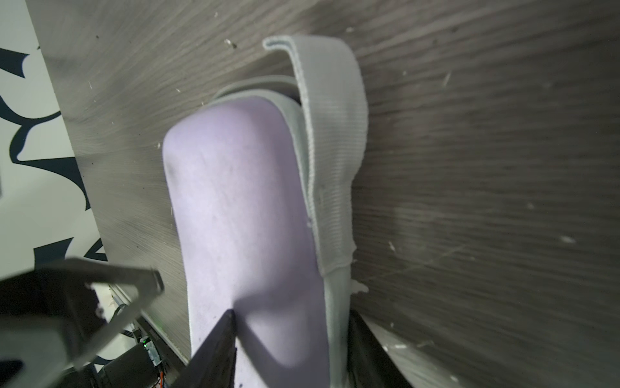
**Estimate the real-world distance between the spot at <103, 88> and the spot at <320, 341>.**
311 mm

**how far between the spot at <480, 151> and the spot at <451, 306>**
50 mm

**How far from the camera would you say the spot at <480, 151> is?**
61 mm

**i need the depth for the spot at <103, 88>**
233 mm

